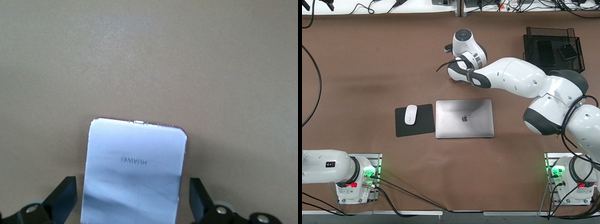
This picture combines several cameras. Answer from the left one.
Input: If I'm looking through this camera, how far away is the phone at pixel (134, 171)?
(1) 24.6 cm
(2) 14.2 cm
Output: (2) 14.2 cm
Input: If I'm looking through this camera, how far away is the spot at pixel (257, 82)?
(1) 7.7 cm
(2) 23.0 cm
(3) 16.0 cm
(4) 11.1 cm
Output: (3) 16.0 cm
Input: If I'm looking through this camera, how far away is the spot at pixel (104, 10)?
(1) 34.1 cm
(2) 15.6 cm
(3) 7.1 cm
(4) 74.9 cm
Output: (2) 15.6 cm
Input: If I'm looking through this camera, how far away is the spot at pixel (33, 81)?
(1) 15.6 cm
(2) 23.5 cm
Output: (1) 15.6 cm
Input: If I'm looking through this camera, how far away is the spot at pixel (294, 198)?
(1) 16.3 cm
(2) 28.0 cm
Output: (1) 16.3 cm
